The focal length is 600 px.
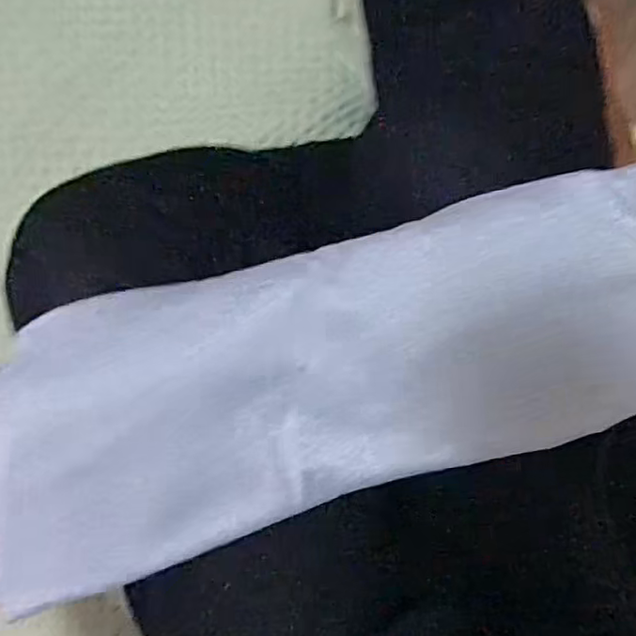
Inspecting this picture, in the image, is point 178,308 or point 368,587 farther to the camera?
point 368,587

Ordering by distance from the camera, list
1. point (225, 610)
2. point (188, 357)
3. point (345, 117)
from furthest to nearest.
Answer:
1. point (345, 117)
2. point (225, 610)
3. point (188, 357)

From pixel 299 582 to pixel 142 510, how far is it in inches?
4.59

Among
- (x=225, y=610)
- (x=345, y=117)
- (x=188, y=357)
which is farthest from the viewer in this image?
(x=345, y=117)

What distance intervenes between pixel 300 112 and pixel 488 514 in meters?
0.34

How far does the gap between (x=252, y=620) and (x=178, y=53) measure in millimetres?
434

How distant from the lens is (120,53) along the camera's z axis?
0.52m

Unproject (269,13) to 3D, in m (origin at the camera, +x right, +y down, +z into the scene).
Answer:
(-0.036, -0.243, 0.519)

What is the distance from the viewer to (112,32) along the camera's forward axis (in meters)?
0.52

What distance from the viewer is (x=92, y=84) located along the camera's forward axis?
521mm

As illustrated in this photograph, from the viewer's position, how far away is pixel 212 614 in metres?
0.37

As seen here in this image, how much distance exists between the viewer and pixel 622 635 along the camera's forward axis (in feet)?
1.14

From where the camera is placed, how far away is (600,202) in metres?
0.31

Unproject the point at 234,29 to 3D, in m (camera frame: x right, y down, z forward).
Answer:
(-0.064, -0.229, 0.519)

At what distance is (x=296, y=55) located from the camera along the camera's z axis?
510 mm

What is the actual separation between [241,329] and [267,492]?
3.76 inches

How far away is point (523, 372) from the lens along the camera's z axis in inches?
12.68

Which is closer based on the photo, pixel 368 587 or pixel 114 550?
pixel 114 550

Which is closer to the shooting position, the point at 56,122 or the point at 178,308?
the point at 178,308

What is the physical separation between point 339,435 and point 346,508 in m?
0.09

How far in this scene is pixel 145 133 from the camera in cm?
51.5

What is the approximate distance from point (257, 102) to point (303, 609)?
38.4 cm

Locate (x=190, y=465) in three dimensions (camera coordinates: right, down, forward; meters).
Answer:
(-0.069, 0.082, 0.329)
